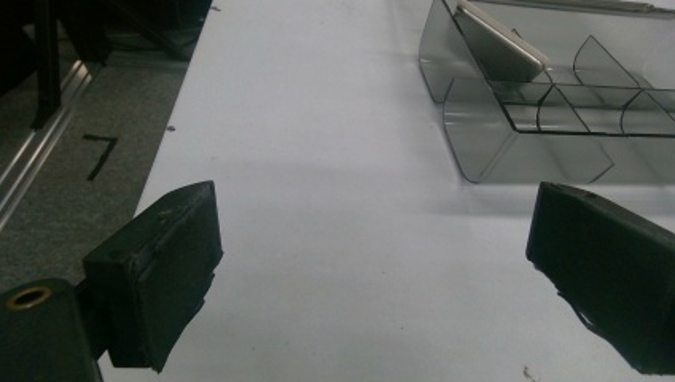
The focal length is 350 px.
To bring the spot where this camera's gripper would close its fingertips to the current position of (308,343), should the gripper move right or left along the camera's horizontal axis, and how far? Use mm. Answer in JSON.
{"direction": "left", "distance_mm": 20}

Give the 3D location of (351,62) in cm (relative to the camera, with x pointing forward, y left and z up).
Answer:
(23.0, -0.9, 8.6)

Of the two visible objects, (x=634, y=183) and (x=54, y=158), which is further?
(x=54, y=158)

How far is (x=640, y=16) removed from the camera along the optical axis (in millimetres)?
230

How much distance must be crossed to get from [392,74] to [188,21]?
119.1 centimetres

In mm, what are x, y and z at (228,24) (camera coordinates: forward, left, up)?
(241, 76, 117)

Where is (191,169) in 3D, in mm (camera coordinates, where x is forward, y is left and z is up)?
(162, 69, 10)

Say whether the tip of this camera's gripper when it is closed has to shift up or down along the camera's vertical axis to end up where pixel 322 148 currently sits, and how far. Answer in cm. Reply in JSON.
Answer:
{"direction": "up", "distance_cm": 3.0}

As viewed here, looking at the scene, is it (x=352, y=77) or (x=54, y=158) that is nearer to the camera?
(x=352, y=77)

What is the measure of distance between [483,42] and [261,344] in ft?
0.607

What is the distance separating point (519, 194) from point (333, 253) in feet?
0.338

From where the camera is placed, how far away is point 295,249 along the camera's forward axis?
144mm

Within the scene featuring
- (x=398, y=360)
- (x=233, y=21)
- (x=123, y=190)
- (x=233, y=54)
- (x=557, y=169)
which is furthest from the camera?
(x=123, y=190)

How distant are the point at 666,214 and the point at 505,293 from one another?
4.46 inches

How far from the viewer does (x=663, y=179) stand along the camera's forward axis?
17.7 cm

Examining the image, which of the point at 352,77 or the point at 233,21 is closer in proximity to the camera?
the point at 352,77

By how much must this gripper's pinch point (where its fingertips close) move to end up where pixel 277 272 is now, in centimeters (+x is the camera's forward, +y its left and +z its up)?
(2.3, 3.3, -2.5)

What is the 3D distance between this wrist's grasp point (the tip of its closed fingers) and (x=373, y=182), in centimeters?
5.9

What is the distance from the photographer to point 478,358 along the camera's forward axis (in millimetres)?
126

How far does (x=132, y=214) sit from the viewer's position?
0.846 metres

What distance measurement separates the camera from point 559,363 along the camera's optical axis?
0.128 m

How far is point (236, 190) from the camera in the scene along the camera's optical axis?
158mm

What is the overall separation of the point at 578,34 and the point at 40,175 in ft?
3.712

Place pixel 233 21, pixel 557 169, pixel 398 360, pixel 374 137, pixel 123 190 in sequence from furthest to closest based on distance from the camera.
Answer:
1. pixel 123 190
2. pixel 233 21
3. pixel 374 137
4. pixel 557 169
5. pixel 398 360

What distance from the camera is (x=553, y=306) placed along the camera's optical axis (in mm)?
142

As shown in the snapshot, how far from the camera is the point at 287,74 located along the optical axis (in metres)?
0.215

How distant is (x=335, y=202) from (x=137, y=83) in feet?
4.009
